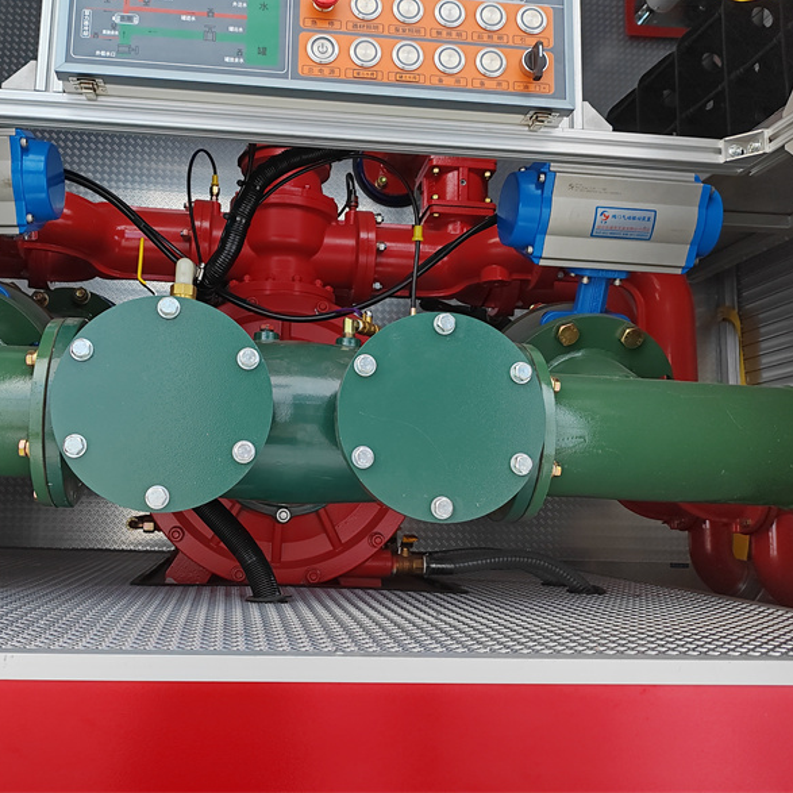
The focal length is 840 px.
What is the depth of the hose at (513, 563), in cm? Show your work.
Opposite edges: (423, 568), (605, 590)
Real size ≈ 32.0 cm
Apparent size = √((605 − 423)² + (590 − 568)²) = 183 px
Distance = focal length × real size ÷ apparent size = 840 × 32.0 ÷ 183 = 146.9 cm
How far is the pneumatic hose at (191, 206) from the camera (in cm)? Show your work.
Opposite edges: (202, 147), (202, 264)
Real size ≈ 19.6 cm
Apparent size = 264 − 147 = 117 px
Distance = focal length × real size ÷ apparent size = 840 × 19.6 ÷ 117 = 140.7 cm
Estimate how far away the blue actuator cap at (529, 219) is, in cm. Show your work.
Opposite edges: (547, 163), (527, 256)
Real size ≈ 15.4 cm
Apparent size = √((547 − 527)² + (256 − 163)²) = 95 px
Distance = focal length × real size ÷ apparent size = 840 × 15.4 ÷ 95 = 136.2 cm
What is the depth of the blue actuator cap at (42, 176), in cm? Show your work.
Opposite edges: (24, 131), (34, 231)
Real size ≈ 15.1 cm
Apparent size = √((34 − 24)² + (231 − 131)²) = 100 px
Distance = focal length × real size ÷ apparent size = 840 × 15.1 ÷ 100 = 126.8 cm
